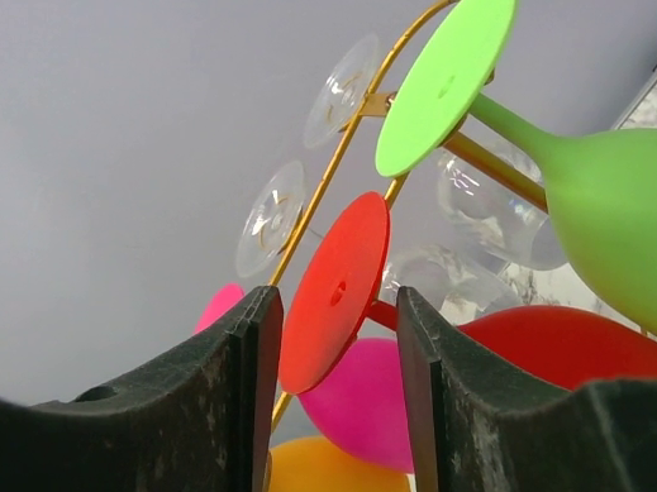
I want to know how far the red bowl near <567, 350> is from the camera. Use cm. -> 18 cm
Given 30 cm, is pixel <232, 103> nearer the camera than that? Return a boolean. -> False
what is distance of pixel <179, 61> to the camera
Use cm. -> 51 cm
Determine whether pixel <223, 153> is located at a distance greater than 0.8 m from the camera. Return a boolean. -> False
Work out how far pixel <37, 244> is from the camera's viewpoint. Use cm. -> 58 cm
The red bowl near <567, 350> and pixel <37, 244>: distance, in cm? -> 58 cm
